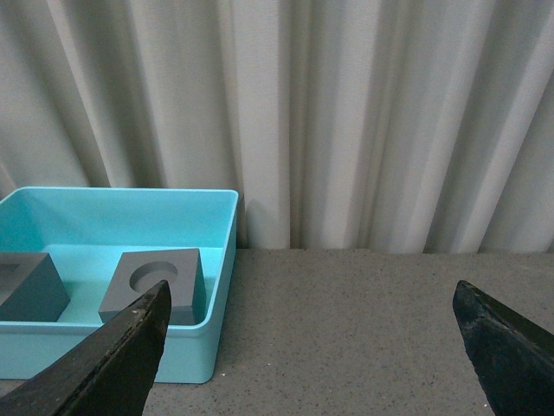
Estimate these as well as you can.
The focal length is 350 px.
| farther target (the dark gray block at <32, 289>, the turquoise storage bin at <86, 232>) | turquoise storage bin |
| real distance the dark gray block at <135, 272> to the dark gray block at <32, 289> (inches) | 4.6 |
